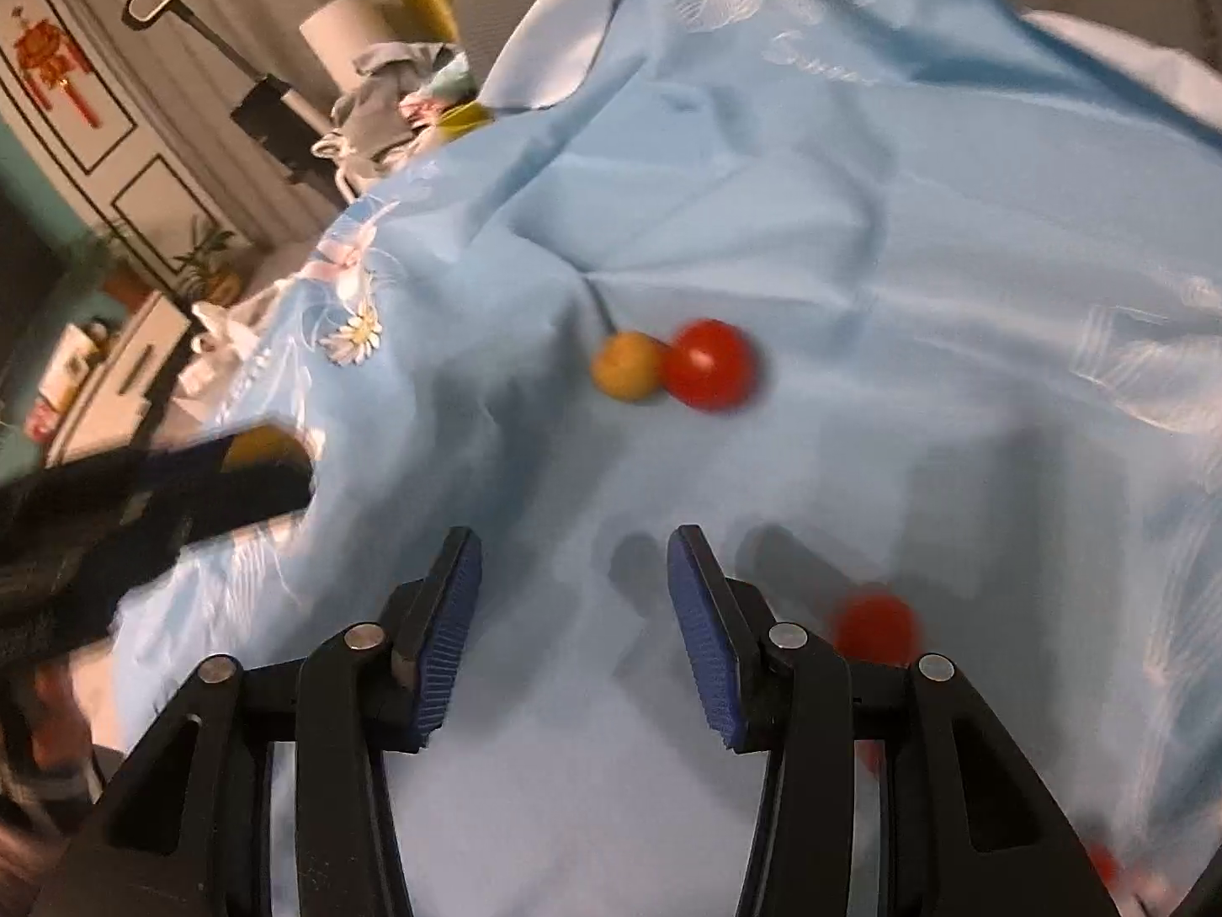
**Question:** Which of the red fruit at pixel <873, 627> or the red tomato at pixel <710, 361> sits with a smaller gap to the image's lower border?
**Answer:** the red fruit

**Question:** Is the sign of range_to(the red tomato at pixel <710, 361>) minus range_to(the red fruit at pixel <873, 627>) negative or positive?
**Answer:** positive

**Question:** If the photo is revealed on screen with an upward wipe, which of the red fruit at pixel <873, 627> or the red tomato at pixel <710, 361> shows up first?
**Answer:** the red fruit

